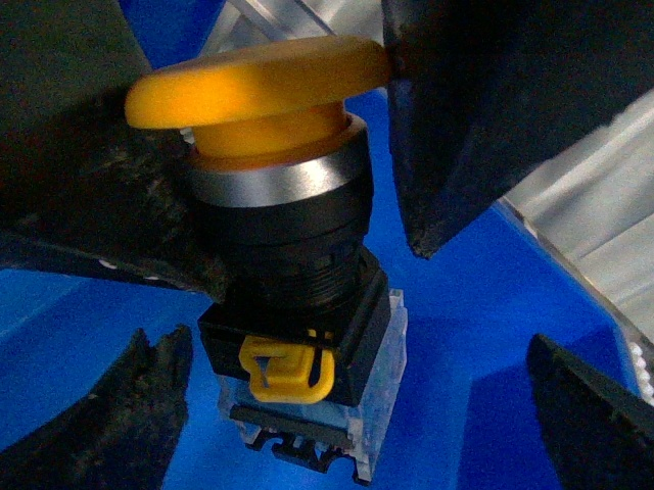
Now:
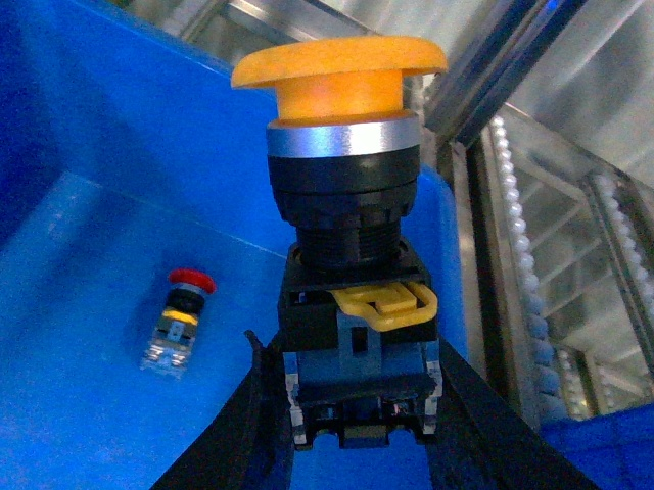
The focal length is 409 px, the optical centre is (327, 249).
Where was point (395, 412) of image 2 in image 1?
on the gripper
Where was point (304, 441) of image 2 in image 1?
on the gripper
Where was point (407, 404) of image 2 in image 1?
on the gripper
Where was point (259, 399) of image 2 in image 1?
on the gripper
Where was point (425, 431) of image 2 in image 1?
on the gripper
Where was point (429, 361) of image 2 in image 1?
on the gripper
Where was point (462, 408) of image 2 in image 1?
on the gripper
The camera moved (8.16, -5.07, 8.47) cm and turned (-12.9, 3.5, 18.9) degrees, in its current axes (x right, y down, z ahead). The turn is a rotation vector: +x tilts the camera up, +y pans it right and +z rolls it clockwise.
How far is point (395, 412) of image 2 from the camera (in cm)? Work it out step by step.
Match in image 1: it moves with the camera, so can't triangulate
Estimated depth ≈ 8.2 cm
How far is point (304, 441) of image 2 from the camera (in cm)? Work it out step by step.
Match in image 1: it moves with the camera, so can't triangulate
Estimated depth ≈ 8.2 cm
